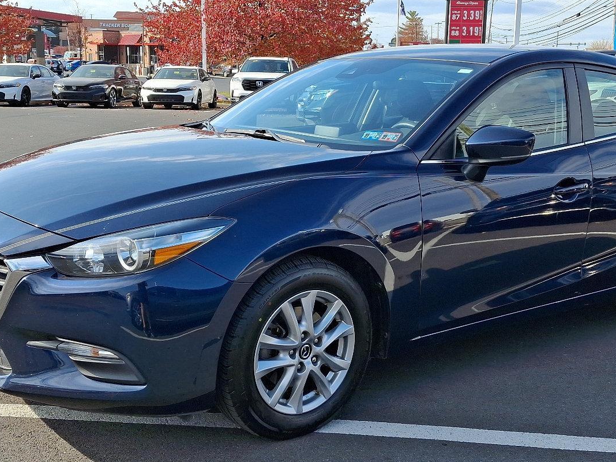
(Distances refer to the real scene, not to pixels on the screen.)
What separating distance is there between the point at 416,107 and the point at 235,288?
149cm

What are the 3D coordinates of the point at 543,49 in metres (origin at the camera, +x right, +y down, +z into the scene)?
(1.29, -1.00, 4.51)

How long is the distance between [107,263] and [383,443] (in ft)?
4.52

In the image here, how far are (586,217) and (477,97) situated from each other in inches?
36.4

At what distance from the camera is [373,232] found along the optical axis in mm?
3525

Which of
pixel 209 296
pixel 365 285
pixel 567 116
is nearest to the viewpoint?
pixel 209 296

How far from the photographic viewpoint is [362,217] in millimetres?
3500

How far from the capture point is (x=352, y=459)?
11.0 ft

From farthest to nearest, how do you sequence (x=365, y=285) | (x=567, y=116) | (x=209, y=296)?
1. (x=567, y=116)
2. (x=365, y=285)
3. (x=209, y=296)

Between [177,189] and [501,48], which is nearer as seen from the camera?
[177,189]

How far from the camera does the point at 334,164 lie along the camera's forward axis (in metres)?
3.61

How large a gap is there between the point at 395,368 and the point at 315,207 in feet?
4.36

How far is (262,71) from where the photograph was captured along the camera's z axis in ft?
86.1

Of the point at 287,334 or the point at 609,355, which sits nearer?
the point at 287,334

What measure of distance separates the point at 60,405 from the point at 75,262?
0.57m

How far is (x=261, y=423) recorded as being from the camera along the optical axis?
3387mm

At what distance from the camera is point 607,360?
452 cm

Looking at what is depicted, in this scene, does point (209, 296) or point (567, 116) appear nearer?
point (209, 296)

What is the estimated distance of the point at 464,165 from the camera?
12.7ft

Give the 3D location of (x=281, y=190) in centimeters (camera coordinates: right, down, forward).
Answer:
(-11, -17, 337)

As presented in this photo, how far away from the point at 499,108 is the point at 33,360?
2490 millimetres

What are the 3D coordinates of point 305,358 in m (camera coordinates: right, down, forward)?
(-0.01, 0.53, 3.48)

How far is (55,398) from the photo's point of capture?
3129 mm
